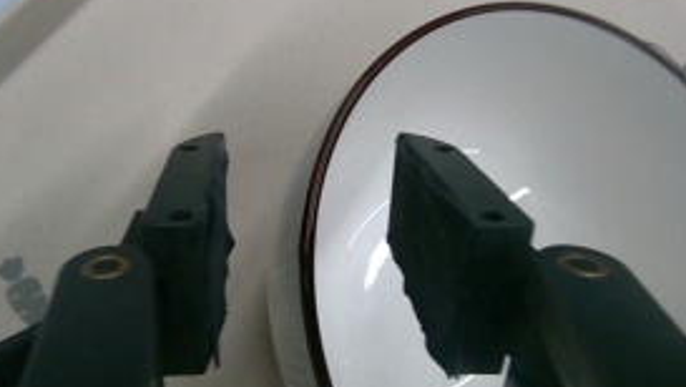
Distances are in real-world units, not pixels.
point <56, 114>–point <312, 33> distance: 3.2 in
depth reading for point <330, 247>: 6.2 in
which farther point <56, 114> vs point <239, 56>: Point <239, 56>
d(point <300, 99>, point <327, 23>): 1.1 in
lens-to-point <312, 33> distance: 6.9 in
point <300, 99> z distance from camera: 6.6 in
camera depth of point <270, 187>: 6.2 in
